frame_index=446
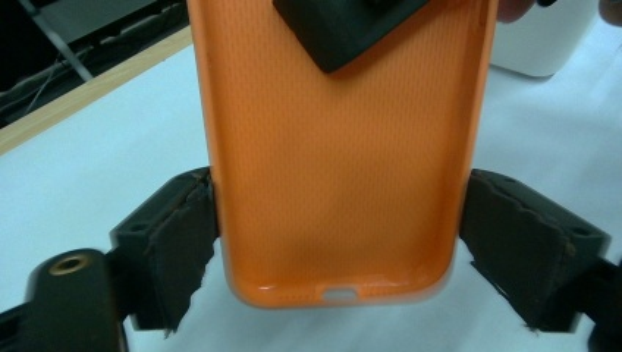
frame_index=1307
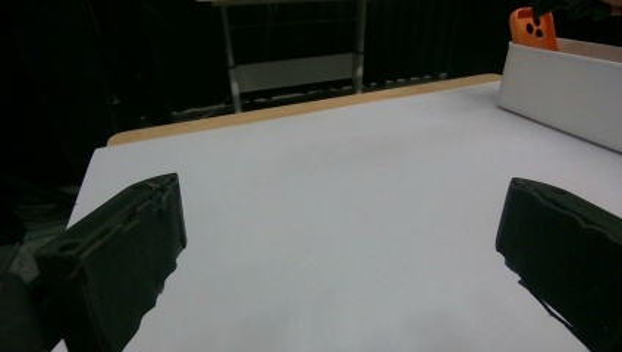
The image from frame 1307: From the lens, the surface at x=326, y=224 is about 275 mm away.
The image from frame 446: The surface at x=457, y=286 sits 179 mm from the camera.
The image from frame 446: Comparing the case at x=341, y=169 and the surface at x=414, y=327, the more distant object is the surface at x=414, y=327.
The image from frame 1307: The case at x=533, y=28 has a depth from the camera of 467 mm.
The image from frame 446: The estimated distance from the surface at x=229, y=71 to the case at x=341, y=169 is 41 mm.
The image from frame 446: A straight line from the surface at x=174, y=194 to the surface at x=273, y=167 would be 28 mm long.
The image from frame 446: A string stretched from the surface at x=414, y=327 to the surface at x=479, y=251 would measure 103 mm.
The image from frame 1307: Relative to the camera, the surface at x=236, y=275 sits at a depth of 231 mm.
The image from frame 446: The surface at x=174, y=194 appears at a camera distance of 76 mm.
